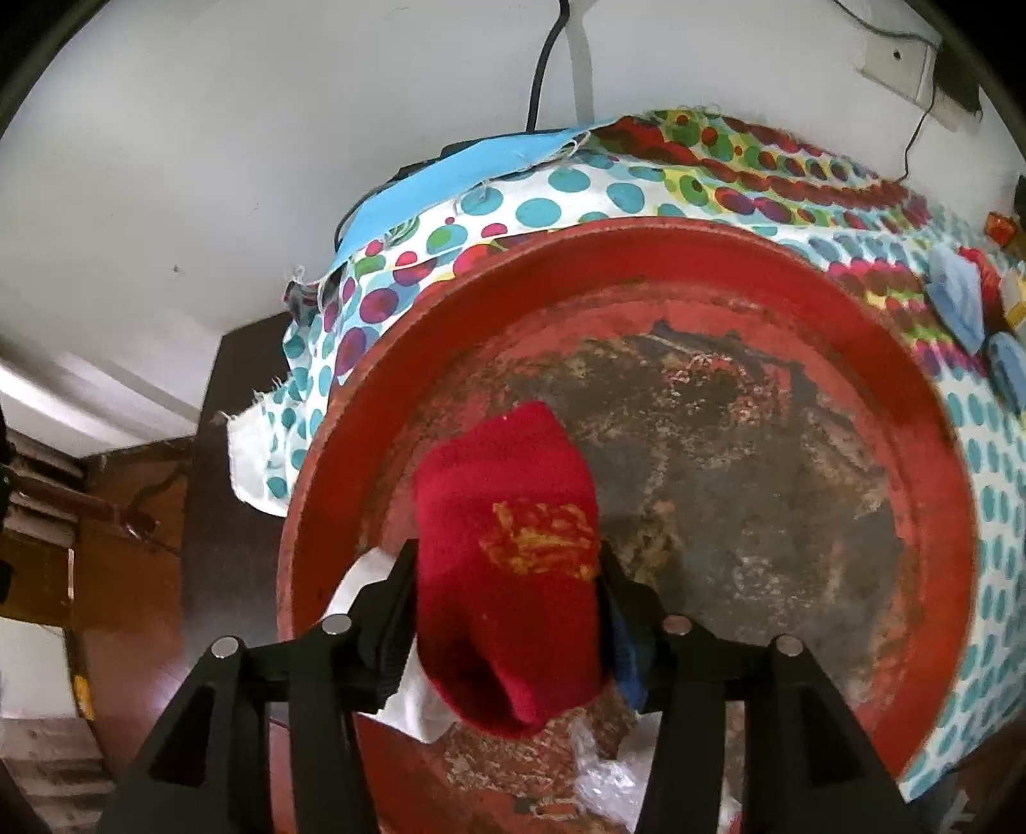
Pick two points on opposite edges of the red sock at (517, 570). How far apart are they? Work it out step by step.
Real span ≈ 4.8 cm
Opposite edges: (415, 582), (601, 561)
Apparent span = sqrt((601 - 415)^2 + (582 - 561)^2) = 187 px
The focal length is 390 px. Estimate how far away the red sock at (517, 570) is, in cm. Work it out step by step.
Depth = focal length * real span / apparent span = 390 * 4.8 / 187 = 10.0 cm
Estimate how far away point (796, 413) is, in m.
0.146
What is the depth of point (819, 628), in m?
0.115
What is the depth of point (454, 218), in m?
0.191
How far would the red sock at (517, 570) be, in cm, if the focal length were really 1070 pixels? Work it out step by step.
Depth = focal length * real span / apparent span = 1070 * 4.8 / 187 = 27.5 cm
